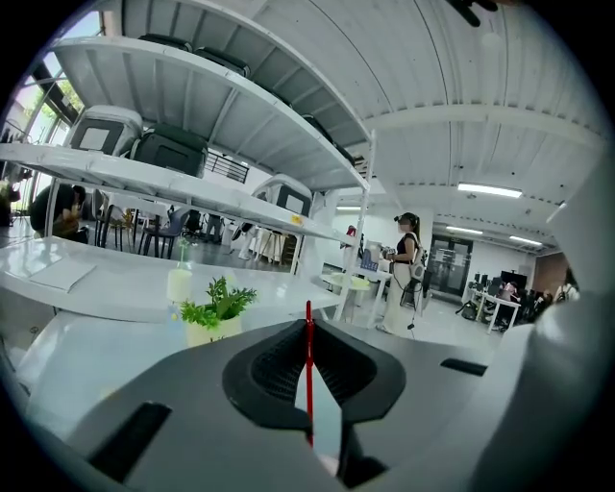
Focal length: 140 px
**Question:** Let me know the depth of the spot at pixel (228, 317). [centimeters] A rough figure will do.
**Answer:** 27 cm.

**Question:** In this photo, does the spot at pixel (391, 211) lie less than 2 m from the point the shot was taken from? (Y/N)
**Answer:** N.

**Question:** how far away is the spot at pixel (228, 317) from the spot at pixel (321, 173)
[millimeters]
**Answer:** 1029 mm.

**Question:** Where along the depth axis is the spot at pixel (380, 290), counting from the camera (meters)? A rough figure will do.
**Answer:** 1.73 m.

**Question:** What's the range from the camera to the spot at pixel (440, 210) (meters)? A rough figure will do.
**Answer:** 3.59 m.

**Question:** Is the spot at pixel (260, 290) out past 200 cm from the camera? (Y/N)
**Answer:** N.

